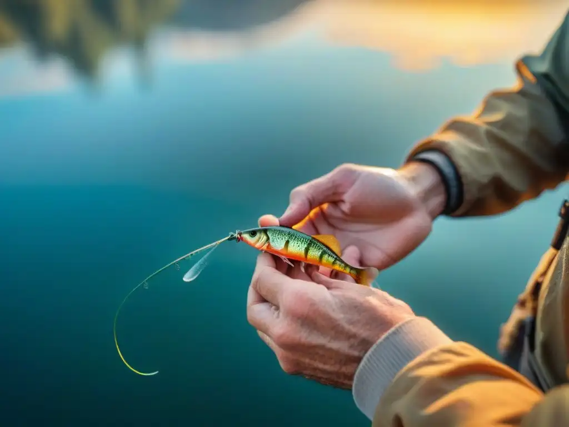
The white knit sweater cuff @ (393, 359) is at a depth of 44.3 centimetres.
